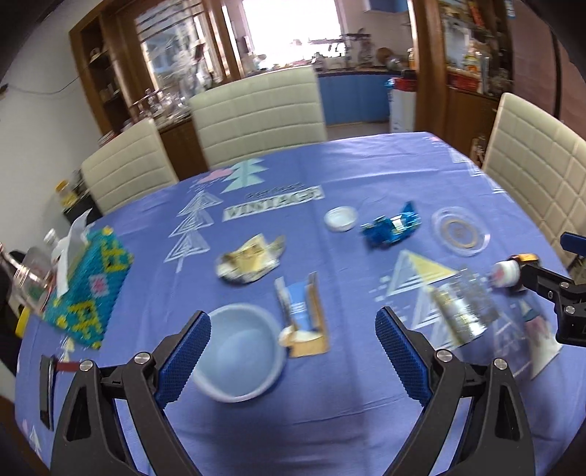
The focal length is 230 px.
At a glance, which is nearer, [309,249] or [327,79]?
[309,249]

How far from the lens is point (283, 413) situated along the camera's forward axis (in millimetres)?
162

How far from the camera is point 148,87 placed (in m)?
1.06

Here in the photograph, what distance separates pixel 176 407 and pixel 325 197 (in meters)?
0.36

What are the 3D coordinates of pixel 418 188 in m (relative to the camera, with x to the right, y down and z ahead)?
(0.214, -0.104, 0.332)

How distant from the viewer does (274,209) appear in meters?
0.36

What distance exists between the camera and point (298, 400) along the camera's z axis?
0.557 ft

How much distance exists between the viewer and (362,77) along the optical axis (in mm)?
2182

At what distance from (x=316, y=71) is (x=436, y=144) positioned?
300.2 centimetres

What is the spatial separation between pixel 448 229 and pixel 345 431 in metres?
0.28

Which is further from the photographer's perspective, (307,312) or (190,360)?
(307,312)

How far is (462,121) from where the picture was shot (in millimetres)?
1145

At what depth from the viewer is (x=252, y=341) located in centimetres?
21.6

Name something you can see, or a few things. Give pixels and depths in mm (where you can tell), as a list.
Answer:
- shiny blue wrapper (392, 226): 252 mm
- beaded tissue box (90, 286)
- white lid (341, 218): 302 mm
- crumpled gold wrapper (251, 261): 269 mm
- phone (46, 392)
- bottle (29, 271)

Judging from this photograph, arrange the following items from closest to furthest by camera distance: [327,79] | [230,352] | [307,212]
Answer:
1. [230,352]
2. [307,212]
3. [327,79]

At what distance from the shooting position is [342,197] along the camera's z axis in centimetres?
34.7

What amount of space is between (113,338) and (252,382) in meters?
0.24

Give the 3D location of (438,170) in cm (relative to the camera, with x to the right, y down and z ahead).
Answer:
(28.8, -15.6, 35.9)
